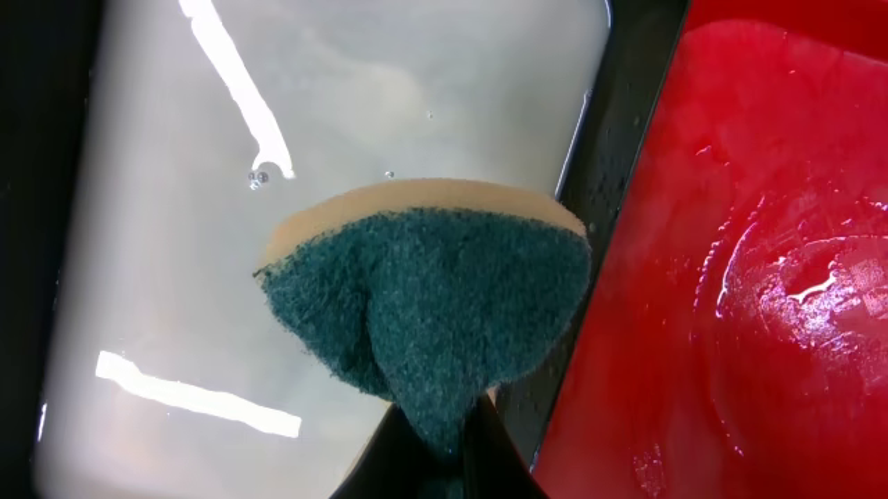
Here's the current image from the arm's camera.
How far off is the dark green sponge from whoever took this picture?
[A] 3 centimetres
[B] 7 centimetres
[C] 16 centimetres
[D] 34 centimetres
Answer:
[B]
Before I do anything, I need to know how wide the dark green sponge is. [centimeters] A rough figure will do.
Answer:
4 centimetres
